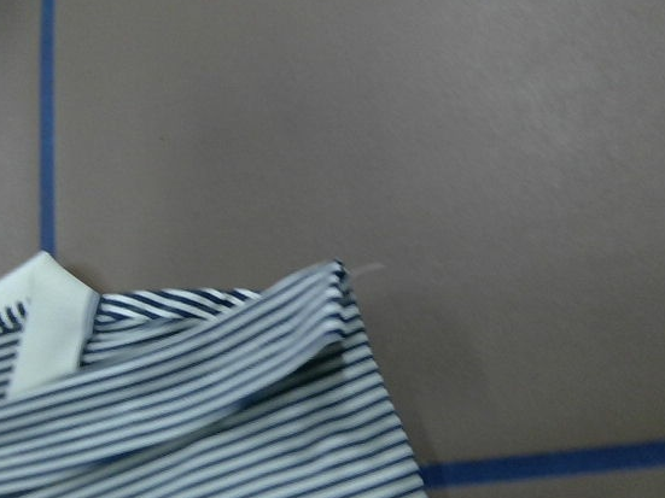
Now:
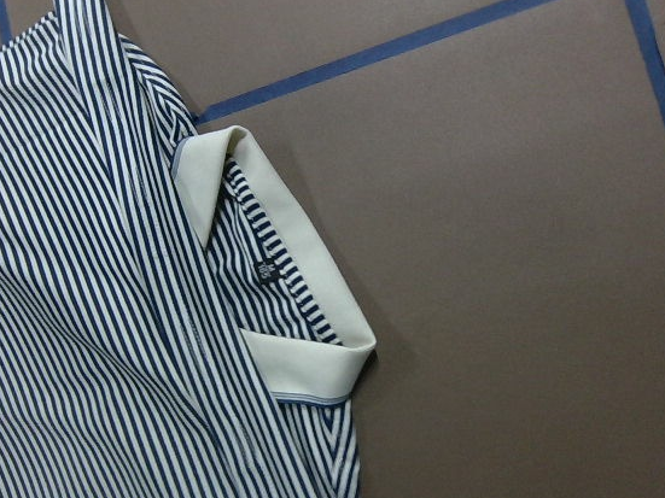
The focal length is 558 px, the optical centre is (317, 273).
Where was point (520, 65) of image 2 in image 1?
out of view
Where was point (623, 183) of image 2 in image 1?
out of view
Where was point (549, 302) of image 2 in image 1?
out of view
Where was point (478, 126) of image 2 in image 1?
out of view
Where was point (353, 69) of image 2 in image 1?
[564, 476]
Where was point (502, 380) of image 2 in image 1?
out of view
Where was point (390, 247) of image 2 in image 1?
out of view
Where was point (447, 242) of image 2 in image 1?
out of view
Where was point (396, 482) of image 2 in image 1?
out of view
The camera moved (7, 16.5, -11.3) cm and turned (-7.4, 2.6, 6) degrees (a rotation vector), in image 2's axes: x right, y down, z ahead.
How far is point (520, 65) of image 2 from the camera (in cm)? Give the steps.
Same point in image 1: out of view, so can't triangulate
Estimated depth ~ 31.9 cm
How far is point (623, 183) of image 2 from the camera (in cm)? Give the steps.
Same point in image 1: out of view, so can't triangulate
Estimated depth ~ 30.3 cm
